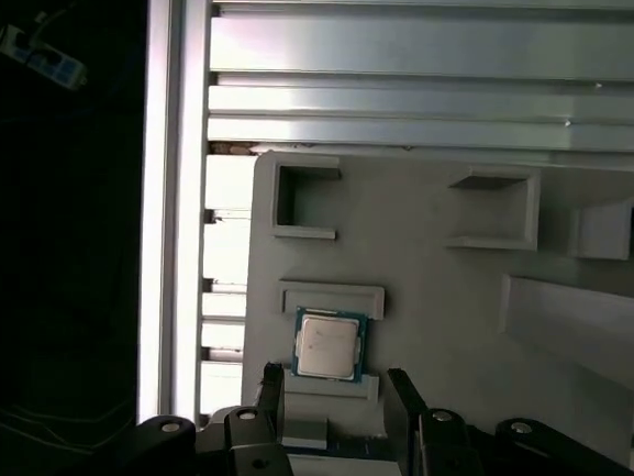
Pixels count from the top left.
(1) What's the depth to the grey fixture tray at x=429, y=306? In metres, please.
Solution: roughly 0.240 metres
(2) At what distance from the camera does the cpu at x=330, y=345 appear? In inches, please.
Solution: roughly 9.0 inches
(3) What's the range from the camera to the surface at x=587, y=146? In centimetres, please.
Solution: roughly 24.5 centimetres
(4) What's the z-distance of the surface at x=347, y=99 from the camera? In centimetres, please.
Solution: roughly 25.0 centimetres
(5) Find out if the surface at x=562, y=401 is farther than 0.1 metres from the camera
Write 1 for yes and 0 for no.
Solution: 1
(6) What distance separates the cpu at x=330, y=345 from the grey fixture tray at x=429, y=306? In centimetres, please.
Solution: roughly 5.9 centimetres
